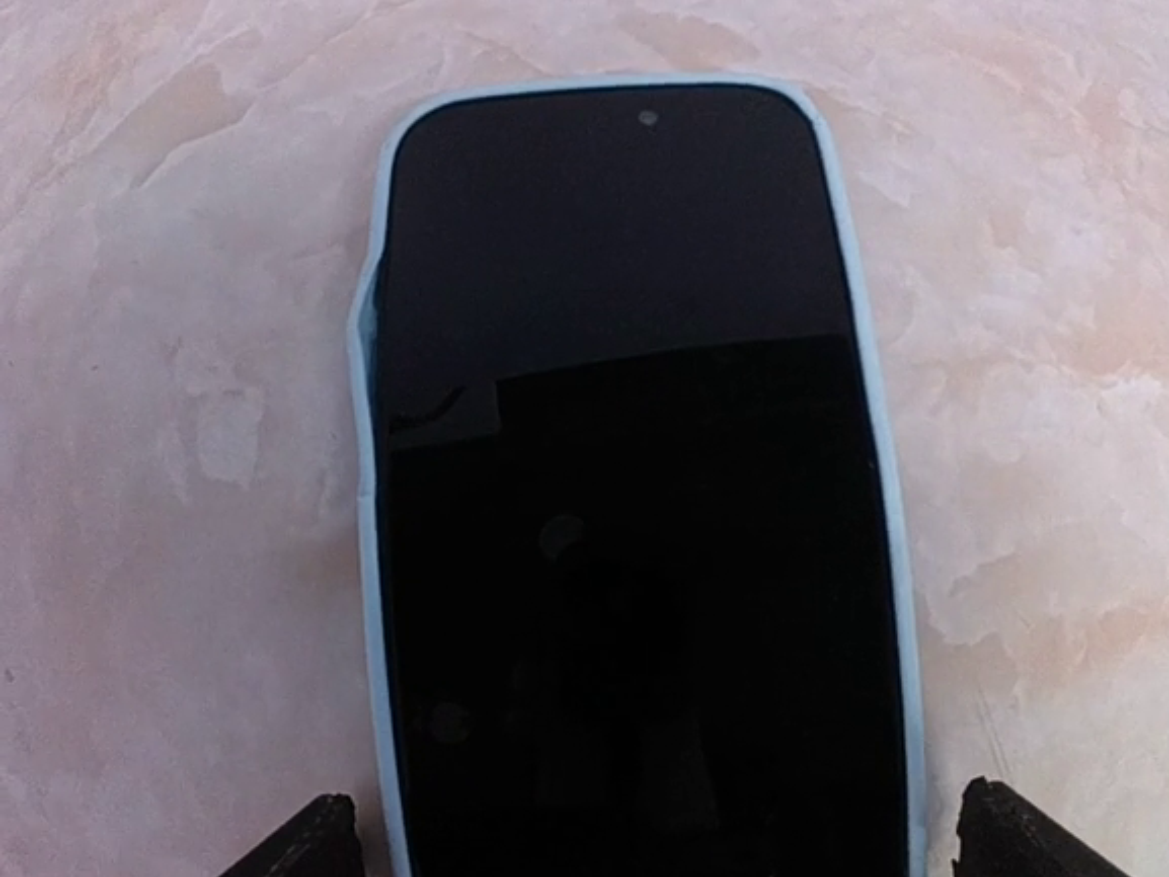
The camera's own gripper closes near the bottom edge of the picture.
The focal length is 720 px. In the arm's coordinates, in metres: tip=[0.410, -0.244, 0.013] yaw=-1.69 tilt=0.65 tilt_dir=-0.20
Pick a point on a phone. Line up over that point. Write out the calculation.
Phone: pixel (637, 574)
Spot straight below the gripper: (659, 837)
Offset right in the picture ≈ -0.003 m
Offset up in the picture ≈ 0.038 m
Picture right, in the arm's axes = (cos(yaw), sin(yaw)) = (cos(-1.69), sin(-1.69)) = (-0.119, -0.993)
Picture up, in the arm's axes = (-sin(yaw), cos(yaw)) = (0.993, -0.119)
Move = offset right × picture right + offset up × picture up = -0.003 × (-0.119, -0.993) + 0.038 × (0.993, -0.119) = (0.038, -0.002) m
New position = tip + move = (0.410, -0.244) + (0.038, -0.002) = (0.448, -0.246) m
Distance to move = √(0.038² + (-0.002)²) = 0.038 m
Already lined up (within 0.02 m)? 0.038 ≥ 0.02, so no
